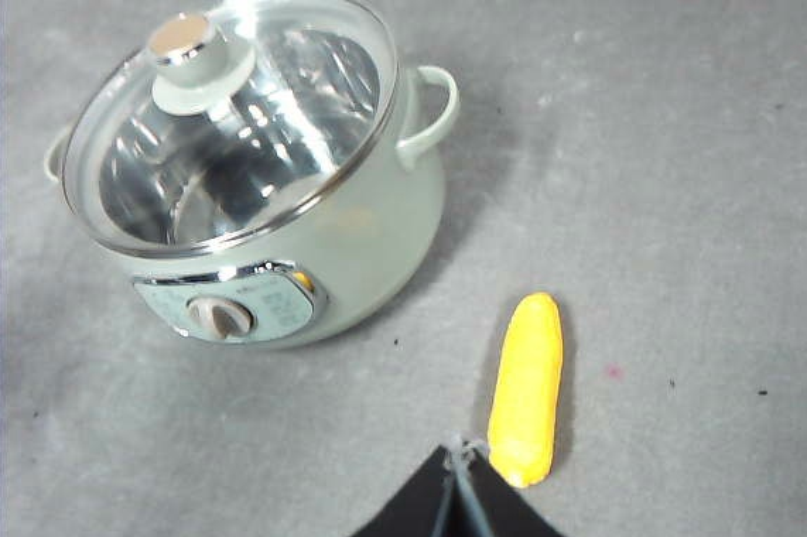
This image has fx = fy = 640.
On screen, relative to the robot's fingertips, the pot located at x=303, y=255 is higher.
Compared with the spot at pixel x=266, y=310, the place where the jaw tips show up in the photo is lower.
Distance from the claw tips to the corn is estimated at 264 millimeters.
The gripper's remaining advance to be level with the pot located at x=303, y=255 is 262 millimeters.
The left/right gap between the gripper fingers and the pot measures 95 millimeters to the left.
